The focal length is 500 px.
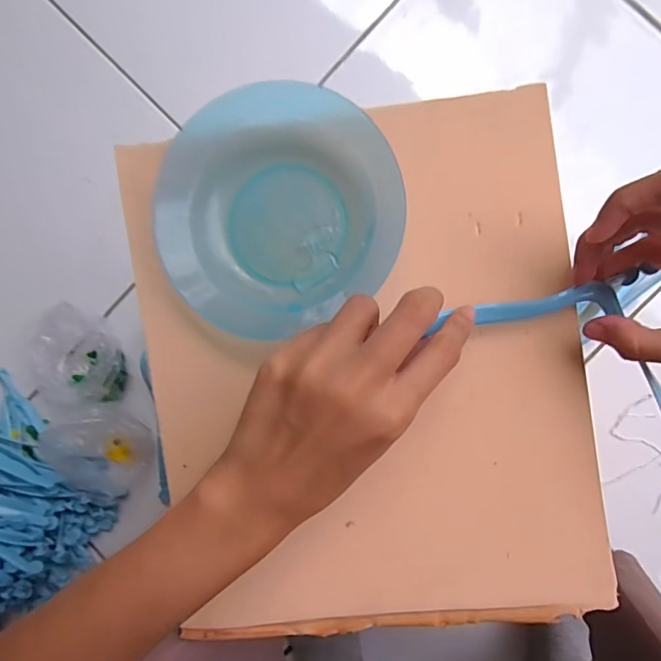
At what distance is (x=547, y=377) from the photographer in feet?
0.846

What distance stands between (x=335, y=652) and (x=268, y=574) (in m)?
0.260

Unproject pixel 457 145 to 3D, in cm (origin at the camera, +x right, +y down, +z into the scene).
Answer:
(6.9, -9.7, 27.4)

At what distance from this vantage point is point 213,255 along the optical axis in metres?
0.288

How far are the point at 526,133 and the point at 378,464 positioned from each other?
0.193 metres

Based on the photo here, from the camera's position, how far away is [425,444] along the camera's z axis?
26.9 centimetres

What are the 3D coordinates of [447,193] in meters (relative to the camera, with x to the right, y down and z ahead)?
(0.065, -0.073, 0.277)

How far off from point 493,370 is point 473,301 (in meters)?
0.040

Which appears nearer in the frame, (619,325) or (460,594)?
(619,325)

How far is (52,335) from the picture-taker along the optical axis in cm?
53.5

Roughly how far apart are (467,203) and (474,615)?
224 millimetres

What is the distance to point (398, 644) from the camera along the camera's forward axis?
1.637 ft

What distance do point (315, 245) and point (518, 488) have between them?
0.570ft

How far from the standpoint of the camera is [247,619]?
0.270m

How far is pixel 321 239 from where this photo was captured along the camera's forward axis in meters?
0.289

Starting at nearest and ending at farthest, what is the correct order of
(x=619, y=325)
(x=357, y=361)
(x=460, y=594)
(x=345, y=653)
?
(x=357, y=361), (x=619, y=325), (x=460, y=594), (x=345, y=653)

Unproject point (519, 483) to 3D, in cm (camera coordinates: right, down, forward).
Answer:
(10.3, 8.3, 25.5)

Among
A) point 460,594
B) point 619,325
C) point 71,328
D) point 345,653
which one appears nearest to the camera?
point 619,325

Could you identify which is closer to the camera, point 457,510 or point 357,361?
point 357,361

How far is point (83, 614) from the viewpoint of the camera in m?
0.205

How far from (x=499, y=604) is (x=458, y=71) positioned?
49.1cm

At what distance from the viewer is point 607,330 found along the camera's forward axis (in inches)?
9.05

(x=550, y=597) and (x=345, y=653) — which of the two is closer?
(x=550, y=597)
